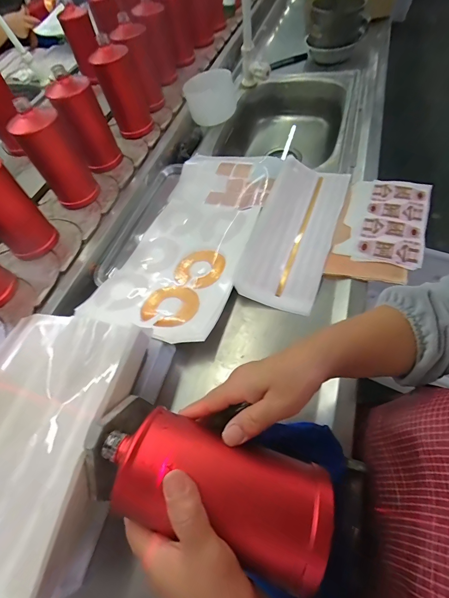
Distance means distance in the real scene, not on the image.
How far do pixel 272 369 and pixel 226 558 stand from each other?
0.136 metres

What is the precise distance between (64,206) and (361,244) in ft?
1.936

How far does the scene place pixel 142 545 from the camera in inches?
9.01

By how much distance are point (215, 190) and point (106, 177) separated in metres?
0.254

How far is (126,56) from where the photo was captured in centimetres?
63.8

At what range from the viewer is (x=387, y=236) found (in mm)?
477

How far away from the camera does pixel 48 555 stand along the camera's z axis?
243 millimetres

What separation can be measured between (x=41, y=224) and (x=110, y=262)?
0.465ft

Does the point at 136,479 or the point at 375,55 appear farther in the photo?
the point at 375,55

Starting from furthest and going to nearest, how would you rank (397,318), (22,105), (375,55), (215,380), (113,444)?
(375,55), (22,105), (215,380), (397,318), (113,444)

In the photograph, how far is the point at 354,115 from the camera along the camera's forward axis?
2.350 ft

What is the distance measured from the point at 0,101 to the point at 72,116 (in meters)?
0.243

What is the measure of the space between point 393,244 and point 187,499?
1.480 ft

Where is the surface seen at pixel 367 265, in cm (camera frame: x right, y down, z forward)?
(22.0, -5.3, 45.8)

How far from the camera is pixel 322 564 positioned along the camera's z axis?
0.216 metres

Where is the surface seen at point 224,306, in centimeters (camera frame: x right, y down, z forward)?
(0.0, 1.1, 44.7)

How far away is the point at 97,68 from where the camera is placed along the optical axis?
25.24 inches

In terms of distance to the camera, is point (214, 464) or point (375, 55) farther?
point (375, 55)

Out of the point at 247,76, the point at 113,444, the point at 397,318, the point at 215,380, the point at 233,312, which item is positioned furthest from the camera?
the point at 247,76

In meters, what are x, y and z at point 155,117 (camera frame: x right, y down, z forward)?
(-0.181, -0.479, 0.783)

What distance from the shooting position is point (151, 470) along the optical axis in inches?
9.35

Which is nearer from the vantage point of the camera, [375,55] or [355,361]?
[355,361]

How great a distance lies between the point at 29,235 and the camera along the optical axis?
53.7 cm
